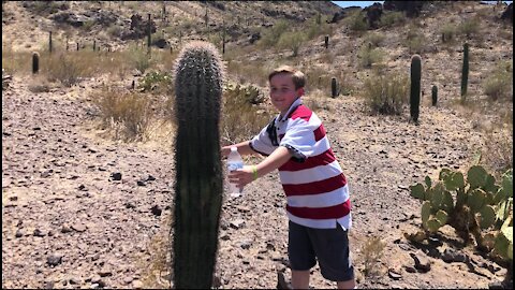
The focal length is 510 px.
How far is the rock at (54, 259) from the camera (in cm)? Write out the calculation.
Edge pixels: (46, 260), (62, 260)
Physical size: about 11.5 cm
Apparent size = 62 - 46 = 16 px
Depth = focal length * physical size / apparent size = 510 * 11.5 / 16 = 366.6 cm
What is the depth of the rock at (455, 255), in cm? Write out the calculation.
Edge pixels: (441, 257), (467, 257)
Physical size: about 22.9 cm
Apparent size = 467 - 441 = 26 px
Depth = focal length * physical size / apparent size = 510 * 22.9 / 26 = 449.2 cm
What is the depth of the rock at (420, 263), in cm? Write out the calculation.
Edge pixels: (409, 253), (429, 270)
Physical size: about 21.9 cm
Apparent size = sqrt((429 - 409)^2 + (270 - 253)^2) = 26 px
Depth = focal length * physical size / apparent size = 510 * 21.9 / 26 = 429.6 cm
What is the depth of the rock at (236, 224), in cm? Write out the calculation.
Edge pixels: (229, 226), (244, 220)
Physical size: about 14.6 cm
Apparent size = sqrt((244 - 229)^2 + (226 - 220)^2) = 16 px
Depth = focal length * physical size / apparent size = 510 * 14.6 / 16 = 465.4 cm
